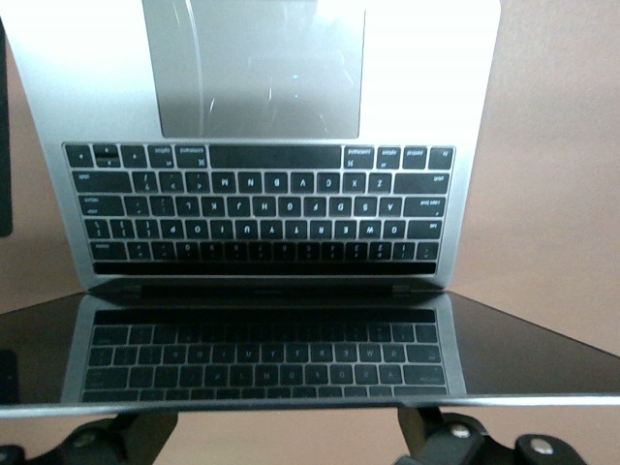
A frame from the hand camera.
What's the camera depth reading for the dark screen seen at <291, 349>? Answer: 7.6 in
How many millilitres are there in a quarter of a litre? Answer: There are 250 millilitres in a quarter of a litre.
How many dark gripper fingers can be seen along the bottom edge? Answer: There are two gripper fingers.
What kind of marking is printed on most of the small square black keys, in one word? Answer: Letters
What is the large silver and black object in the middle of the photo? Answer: An open laptop
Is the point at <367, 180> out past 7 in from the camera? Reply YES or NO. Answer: YES
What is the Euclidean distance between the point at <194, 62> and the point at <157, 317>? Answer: 6.5 in
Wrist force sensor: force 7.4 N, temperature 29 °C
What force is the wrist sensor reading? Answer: 7.4 N
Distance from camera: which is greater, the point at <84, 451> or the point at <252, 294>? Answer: the point at <252, 294>
